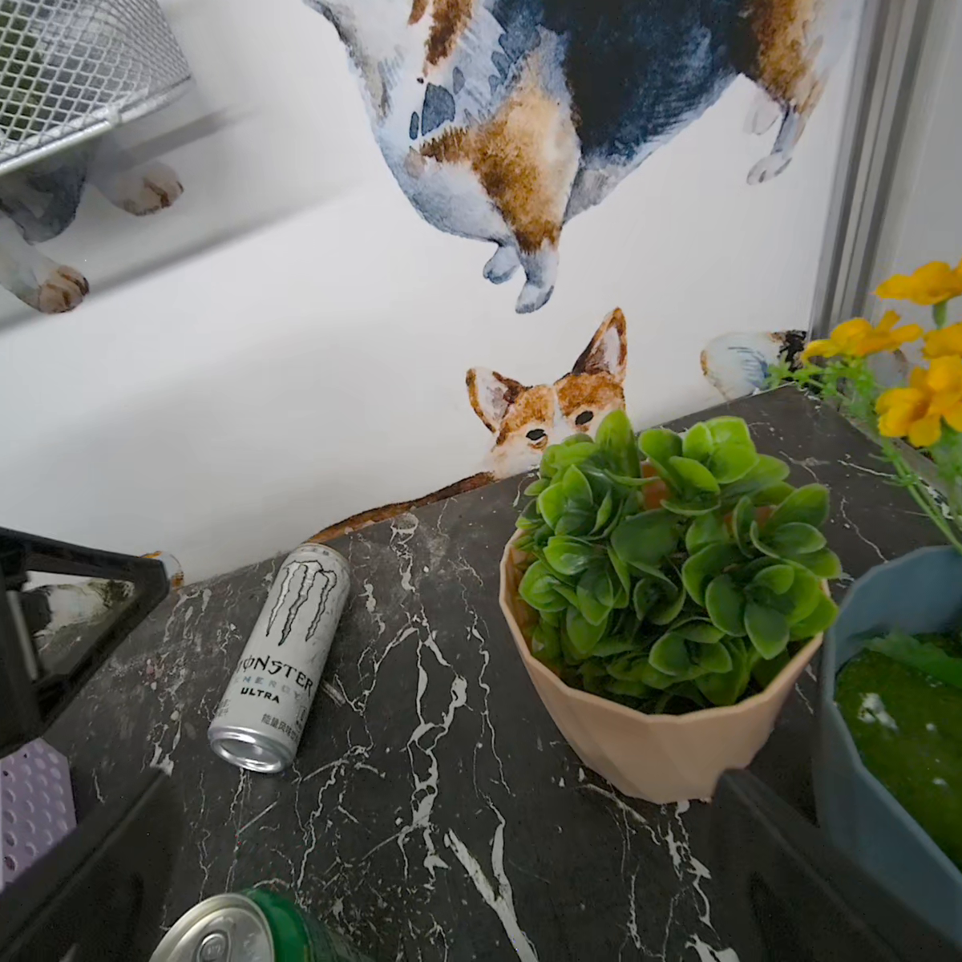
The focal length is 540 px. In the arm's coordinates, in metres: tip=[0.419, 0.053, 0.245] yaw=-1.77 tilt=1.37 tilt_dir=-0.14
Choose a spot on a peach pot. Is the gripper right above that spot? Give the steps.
Peach pot: at (638, 750)
Where the gripper would land: below the picture
Error right in the picture ~ 0.042 m
Error up in the picture ~ 0.070 m
Picture right, in the arm's axes = (cos(yaw), sin(yaw)) = (cos(-1.77), sin(-1.77)) = (-0.198, -0.980)
Picture up, in the arm's axes = (-sin(yaw), cos(yaw)) = (0.980, -0.198)
Move = error right * picture right + error up * picture up = 0.042 * (-0.198, -0.980) + 0.070 * (0.980, -0.198) = (0.060, -0.055) m
Target = tip + move = (0.419, 0.053) + (0.060, -0.055) = (0.479, -0.002) m
Distance to move = sqrt(0.060**2 + (-0.055)**2) = 0.081 m
Lined up (within 0.02 m)? 0.081 >= 0.02, so no
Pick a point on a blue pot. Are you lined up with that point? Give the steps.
Blue pot: at (875, 796)
Where the gripper would land: below the picture
Error right in the picture ~ 0.106 m
Error up in the picture ~ 0.033 m
Picture right, in the arm's axes = (cos(yaw), sin(yaw)) = (cos(-1.77), sin(-1.77)) = (-0.198, -0.980)
Picture up, in the arm's axes = (-sin(yaw), cos(yaw)) = (0.980, -0.198)
Move = error right * picture right + error up * picture up = 0.106 * (-0.198, -0.980) + 0.033 * (0.980, -0.198) = (0.011, -0.110) m
Target = tip + move = (0.419, 0.053) + (0.011, -0.110) = (0.430, -0.057) m
Distance to move = sqrt(0.011**2 + (-0.110)**2) = 0.111 m
Lined up (within 0.02 m)? 0.111 >= 0.02, so no
